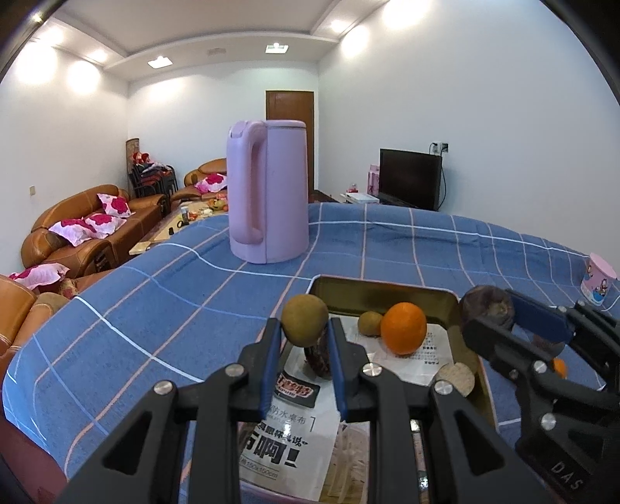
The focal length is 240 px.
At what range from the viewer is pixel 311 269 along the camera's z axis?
0.34 metres

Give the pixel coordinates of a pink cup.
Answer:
[599, 279]

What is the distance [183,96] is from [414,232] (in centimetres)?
442.4

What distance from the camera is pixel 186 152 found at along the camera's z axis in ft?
11.08

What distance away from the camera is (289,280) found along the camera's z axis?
1.035ft

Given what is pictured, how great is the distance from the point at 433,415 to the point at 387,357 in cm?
14.6

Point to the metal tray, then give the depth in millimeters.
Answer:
[388,291], 224 millimeters

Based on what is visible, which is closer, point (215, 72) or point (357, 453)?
point (357, 453)

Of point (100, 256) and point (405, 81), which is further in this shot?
point (405, 81)

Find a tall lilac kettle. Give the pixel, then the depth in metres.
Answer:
[267, 202], 0.318 metres

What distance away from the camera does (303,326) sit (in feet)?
0.37

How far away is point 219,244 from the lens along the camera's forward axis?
0.39 metres

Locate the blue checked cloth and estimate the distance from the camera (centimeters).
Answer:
(163, 310), 23.4 centimeters

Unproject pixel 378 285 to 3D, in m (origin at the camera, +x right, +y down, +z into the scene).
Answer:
(0.074, 0.020, 0.224)

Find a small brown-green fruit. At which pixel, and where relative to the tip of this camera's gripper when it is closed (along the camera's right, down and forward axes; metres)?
[304,319], offset (0.001, -0.009, -0.017)

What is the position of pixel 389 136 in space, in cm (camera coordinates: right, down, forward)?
(85.4, -127.8, 199.1)

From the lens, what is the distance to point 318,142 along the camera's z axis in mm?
3925

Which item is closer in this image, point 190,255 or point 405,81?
point 190,255

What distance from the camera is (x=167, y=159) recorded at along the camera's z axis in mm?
3319

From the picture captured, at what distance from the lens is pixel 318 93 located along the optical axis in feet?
11.42

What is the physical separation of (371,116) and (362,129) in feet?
0.88

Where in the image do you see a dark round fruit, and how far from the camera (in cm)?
[320, 359], 16.4 cm

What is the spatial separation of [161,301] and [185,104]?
4.34 m
